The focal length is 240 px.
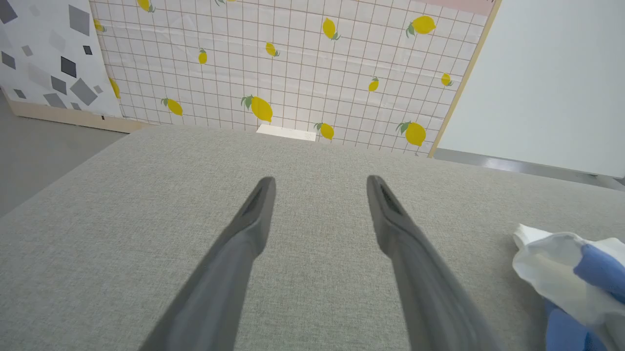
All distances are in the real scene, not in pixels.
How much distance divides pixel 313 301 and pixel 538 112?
1.336m

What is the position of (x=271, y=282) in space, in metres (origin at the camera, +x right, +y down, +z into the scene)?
(-0.032, 0.095, 0.194)

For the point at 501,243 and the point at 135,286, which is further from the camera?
the point at 501,243

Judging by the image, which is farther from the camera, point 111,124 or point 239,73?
point 111,124

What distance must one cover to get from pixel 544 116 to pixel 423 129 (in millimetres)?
619

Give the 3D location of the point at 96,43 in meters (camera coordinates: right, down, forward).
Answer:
(-0.762, -0.442, 0.813)

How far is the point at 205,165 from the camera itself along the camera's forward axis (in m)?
0.322

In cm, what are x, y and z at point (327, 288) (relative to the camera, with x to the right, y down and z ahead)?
(1.4, 10.0, 19.7)

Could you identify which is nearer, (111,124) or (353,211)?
(353,211)

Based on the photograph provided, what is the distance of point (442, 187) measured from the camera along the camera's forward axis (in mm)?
341

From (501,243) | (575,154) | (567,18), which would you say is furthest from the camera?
(575,154)

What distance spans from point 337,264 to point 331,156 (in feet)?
0.655

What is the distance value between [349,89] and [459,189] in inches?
23.70

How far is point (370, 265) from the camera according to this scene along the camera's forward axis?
0.715 feet

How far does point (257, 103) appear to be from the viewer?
2.974 ft

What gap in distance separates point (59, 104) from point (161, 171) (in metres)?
1.150

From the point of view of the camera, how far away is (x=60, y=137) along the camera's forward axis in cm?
96.4

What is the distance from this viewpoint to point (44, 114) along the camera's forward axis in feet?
3.318

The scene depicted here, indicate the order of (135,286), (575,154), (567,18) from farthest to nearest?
(575,154)
(567,18)
(135,286)

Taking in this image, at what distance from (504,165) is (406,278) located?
4.659ft

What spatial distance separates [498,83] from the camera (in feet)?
3.135

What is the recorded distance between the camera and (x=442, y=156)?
1.152 meters

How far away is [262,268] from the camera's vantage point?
0.204 meters
